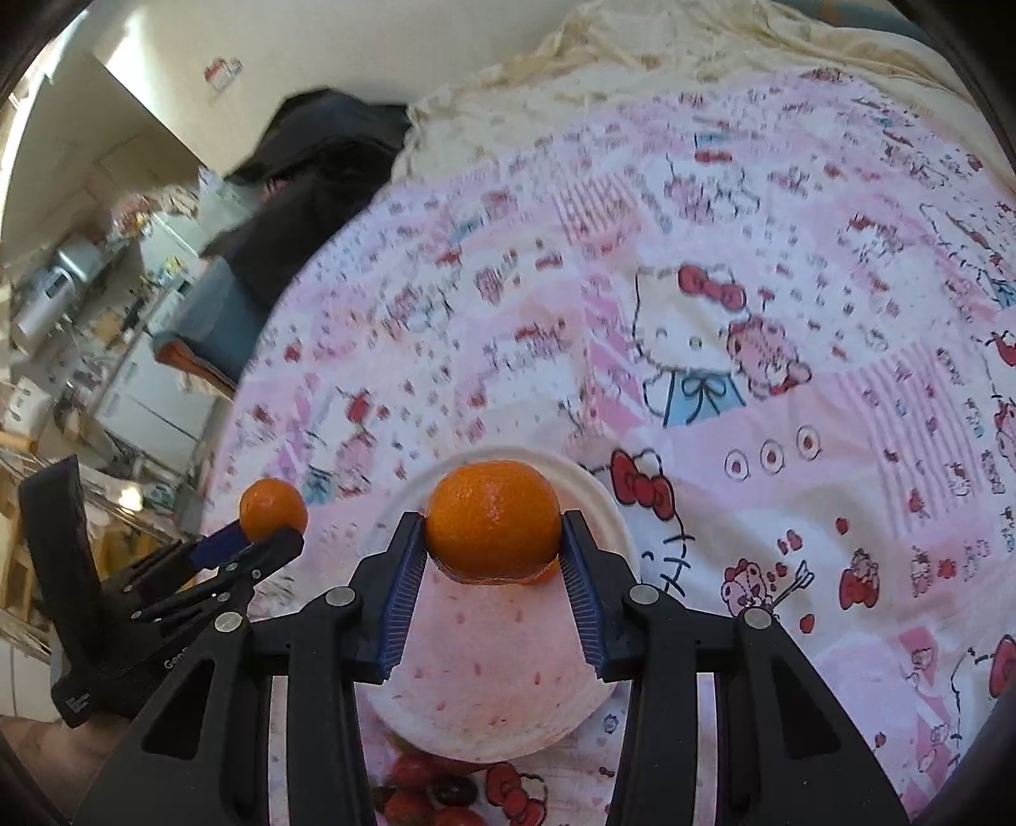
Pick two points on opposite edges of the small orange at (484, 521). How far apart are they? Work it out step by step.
True size ≈ 3.9 cm
Edges: (426, 521), (560, 521)
Size in pixels = 560 − 426 = 134 px
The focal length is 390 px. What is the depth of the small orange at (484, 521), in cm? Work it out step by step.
Distance from the camera = focal length × true size ÷ size in pixels = 390 × 3.9 ÷ 134 = 11.4 cm
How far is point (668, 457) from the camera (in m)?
0.20
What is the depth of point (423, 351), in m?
0.36
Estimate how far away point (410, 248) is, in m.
0.51
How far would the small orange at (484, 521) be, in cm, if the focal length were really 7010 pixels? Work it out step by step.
Distance from the camera = focal length × true size ÷ size in pixels = 7010 × 3.9 ÷ 134 = 204.0 cm
